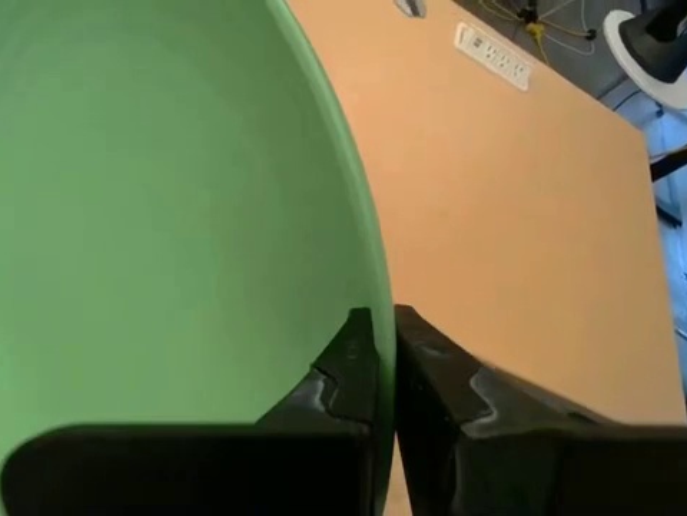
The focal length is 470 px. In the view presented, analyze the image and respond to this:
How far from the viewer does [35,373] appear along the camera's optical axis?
0.208 meters

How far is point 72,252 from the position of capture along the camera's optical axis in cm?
18.9

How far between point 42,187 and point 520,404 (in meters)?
0.197

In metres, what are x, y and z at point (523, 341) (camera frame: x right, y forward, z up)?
(0.257, 0.670, -0.120)

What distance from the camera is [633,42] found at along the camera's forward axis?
145.3cm

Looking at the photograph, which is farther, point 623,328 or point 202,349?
point 623,328

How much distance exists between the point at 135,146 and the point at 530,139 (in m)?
0.858

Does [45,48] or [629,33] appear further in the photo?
[629,33]

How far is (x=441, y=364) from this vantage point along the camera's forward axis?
0.246ft

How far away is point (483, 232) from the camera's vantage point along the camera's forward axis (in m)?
0.720

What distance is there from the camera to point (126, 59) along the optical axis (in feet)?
0.488

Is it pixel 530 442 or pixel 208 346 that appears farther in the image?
pixel 208 346

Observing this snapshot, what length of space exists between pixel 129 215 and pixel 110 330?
0.052 m

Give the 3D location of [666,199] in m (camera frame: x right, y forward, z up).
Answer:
(1.800, 2.606, 0.324)

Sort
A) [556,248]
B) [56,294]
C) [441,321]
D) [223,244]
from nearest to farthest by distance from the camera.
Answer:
[223,244] → [56,294] → [441,321] → [556,248]

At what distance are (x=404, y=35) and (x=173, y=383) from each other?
2.665 ft

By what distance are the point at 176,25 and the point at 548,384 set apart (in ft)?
2.211

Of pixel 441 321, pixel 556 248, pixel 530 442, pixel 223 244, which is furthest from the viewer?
pixel 556 248

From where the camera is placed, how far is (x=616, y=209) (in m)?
0.922

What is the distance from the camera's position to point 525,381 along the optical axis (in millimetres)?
643

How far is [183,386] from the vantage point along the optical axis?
0.173 metres

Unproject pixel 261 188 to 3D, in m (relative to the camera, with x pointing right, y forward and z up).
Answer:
(-0.025, 0.140, 0.021)

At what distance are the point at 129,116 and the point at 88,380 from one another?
4.56 inches
